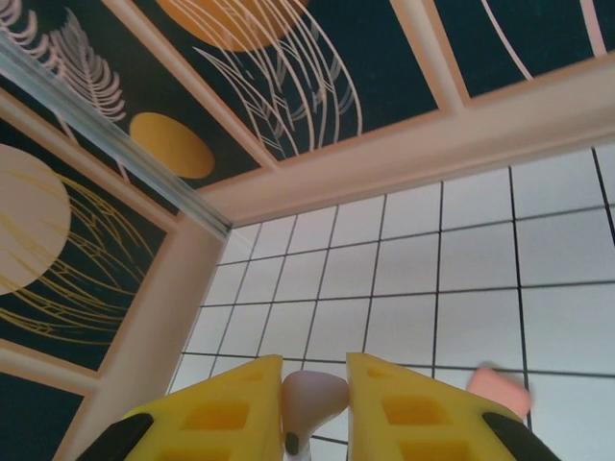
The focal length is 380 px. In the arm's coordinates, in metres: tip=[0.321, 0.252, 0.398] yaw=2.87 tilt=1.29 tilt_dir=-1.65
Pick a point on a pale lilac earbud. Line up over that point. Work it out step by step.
Pale lilac earbud: at (309, 396)
Where the gripper would land: (315, 374)
Offset right in the picture ≈ -0.001 m
Offset up in the picture ≈ -0.005 m
Picture right, in the arm's axes = (cos(yaw), sin(yaw)) = (cos(2.87), sin(2.87)) = (-0.963, 0.268)
Picture up, in the arm's axes = (-sin(yaw), cos(yaw)) = (-0.268, -0.963)
Move = offset right · picture right + offset up · picture up = -0.001 · (-0.963, 0.268) + (-0.005) · (-0.268, -0.963) = (0.002, 0.005) m
Target = tip + move = (0.321, 0.252) + (0.002, 0.005) = (0.323, 0.257) m
Length of the move = √(0.002² + 0.005²) = 0.005 m
Lined up to begin with (within 0.02 m)? 0.005 < 0.02, so yes
